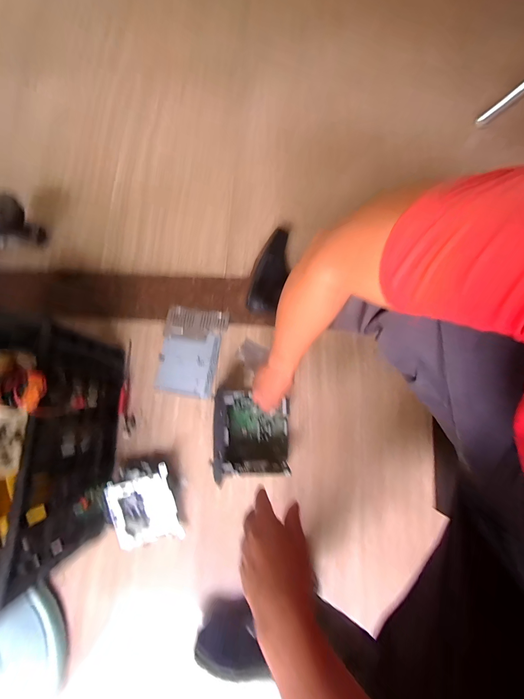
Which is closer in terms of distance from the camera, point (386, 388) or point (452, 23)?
point (386, 388)

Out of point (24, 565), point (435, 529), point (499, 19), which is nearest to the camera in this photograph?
point (24, 565)

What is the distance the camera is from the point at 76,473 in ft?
2.00

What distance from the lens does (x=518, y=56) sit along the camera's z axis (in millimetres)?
1116

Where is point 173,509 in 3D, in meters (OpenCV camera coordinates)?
(-0.205, 0.368, 0.633)

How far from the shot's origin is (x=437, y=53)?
1.15m

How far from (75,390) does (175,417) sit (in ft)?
0.79

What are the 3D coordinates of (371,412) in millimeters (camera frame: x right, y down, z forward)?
(281, 163, 707)

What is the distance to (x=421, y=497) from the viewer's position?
654mm

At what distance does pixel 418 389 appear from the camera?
0.40 meters

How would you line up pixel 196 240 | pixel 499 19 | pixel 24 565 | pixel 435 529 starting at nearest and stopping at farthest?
pixel 24 565 < pixel 435 529 < pixel 196 240 < pixel 499 19

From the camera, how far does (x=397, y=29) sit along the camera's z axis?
1.14 m

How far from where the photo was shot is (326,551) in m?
0.58

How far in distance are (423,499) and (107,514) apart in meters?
0.74

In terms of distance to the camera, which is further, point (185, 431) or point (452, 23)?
point (452, 23)

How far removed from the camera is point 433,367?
1.244 feet

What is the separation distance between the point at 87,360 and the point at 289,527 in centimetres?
58.2

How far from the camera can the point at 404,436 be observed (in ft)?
2.26

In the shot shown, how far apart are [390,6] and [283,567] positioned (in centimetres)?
188.3

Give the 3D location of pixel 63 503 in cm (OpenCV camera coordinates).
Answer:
(-40.7, 31.4, 56.1)

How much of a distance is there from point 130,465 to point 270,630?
0.55 metres

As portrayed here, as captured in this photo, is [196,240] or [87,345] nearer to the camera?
[87,345]

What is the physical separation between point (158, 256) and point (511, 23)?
5.403 ft
